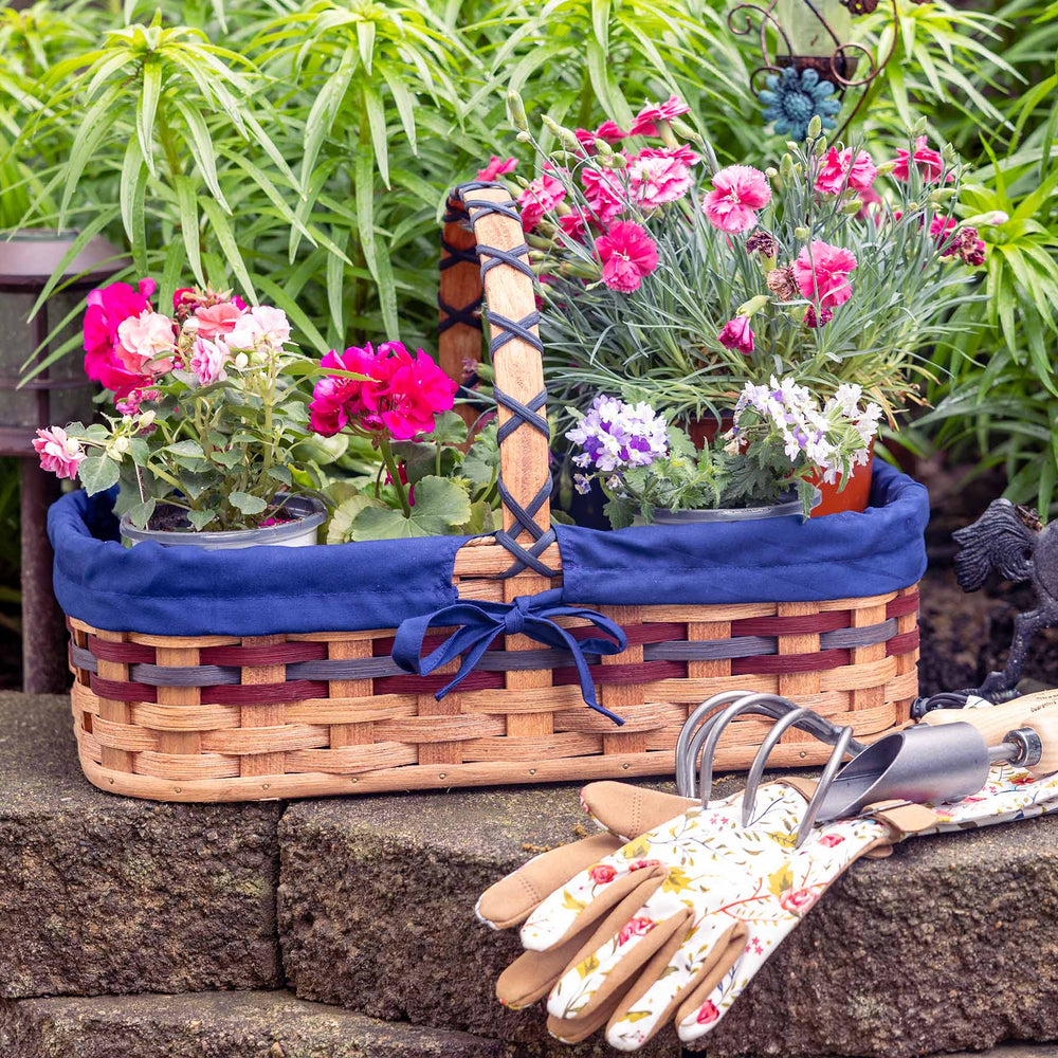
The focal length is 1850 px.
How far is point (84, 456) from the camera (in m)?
0.950
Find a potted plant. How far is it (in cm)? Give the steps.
Pixel: (744, 270)
Edges: (532, 253), (968, 283)
Size in pixels = sqrt((968 - 532)^2 + (283 - 253)^2) = 437 px
Physical size: about 24.3 cm
Depth = focal length * physical size / size in pixels = 1850 * 24.3 / 437 = 102.9 cm
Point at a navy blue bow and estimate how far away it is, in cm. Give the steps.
Pixel: (505, 624)
Edges: (397, 637), (625, 637)
Size in pixels = 625 - 397 = 228 px
Physical size: about 11.6 cm
Depth = focal length * physical size / size in pixels = 1850 * 11.6 / 228 = 94.1 cm
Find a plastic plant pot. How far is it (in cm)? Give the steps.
Pixel: (239, 539)
Edges: (125, 541), (324, 520)
Size in pixels = sqrt((324 - 125)^2 + (541 - 520)^2) = 200 px
Physical size: about 10.4 cm
Depth = focal length * physical size / size in pixels = 1850 * 10.4 / 200 = 96.2 cm
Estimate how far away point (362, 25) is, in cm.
111.0
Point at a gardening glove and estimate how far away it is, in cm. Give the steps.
Pixel: (559, 871)
Edges: (497, 996), (637, 786)
Size in pixels = sqrt((637 - 497)^2 + (996 - 786)^2) = 252 px
Physical size: about 11.8 cm
Depth = focal length * physical size / size in pixels = 1850 * 11.8 / 252 = 86.6 cm
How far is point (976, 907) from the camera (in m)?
0.909
